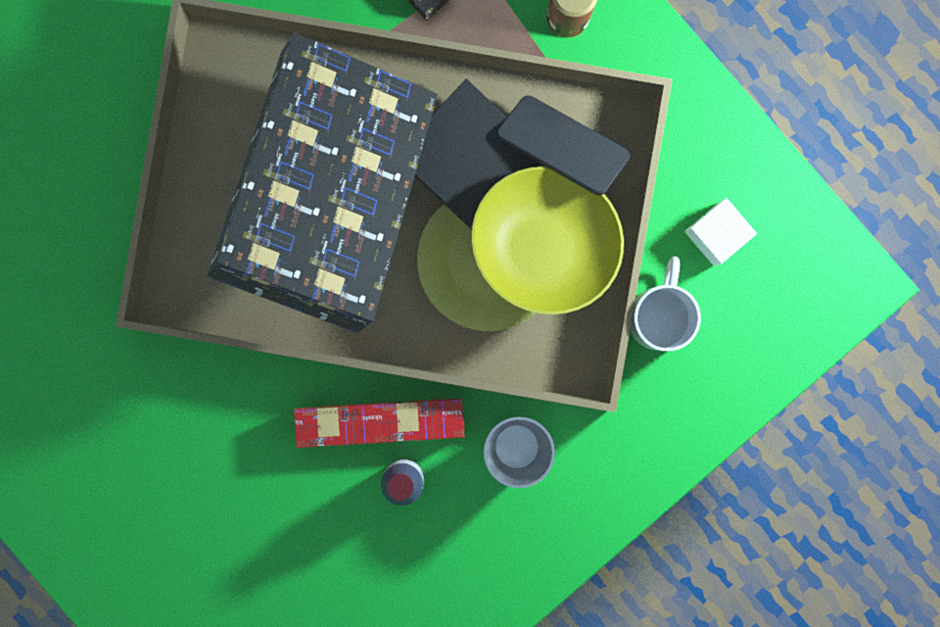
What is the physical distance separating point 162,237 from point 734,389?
72.9 cm

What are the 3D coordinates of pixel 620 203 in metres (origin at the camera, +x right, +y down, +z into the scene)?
(0.185, -0.136, 1.910)

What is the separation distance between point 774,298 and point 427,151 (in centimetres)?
46.4

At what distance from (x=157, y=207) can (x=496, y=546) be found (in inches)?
23.23

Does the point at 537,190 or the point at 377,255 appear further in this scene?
the point at 537,190

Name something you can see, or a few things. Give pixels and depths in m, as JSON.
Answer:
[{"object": "cube", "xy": [720, 232], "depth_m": 1.857}, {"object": "box", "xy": [379, 422], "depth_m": 1.867}]

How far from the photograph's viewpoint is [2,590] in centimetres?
261.4

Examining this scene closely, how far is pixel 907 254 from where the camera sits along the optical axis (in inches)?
103.28

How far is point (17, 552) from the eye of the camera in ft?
6.255

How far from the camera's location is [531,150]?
1840 millimetres

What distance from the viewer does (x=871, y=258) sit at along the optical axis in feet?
6.274

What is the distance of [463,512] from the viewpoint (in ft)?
6.258

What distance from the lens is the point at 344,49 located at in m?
1.913

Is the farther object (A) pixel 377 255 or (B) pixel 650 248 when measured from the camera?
(B) pixel 650 248

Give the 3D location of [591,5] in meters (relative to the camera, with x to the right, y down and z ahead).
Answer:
(0.140, -0.354, 1.784)

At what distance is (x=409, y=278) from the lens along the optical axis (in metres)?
1.909

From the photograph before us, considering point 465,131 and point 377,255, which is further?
point 465,131

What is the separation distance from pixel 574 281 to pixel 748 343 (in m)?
0.241
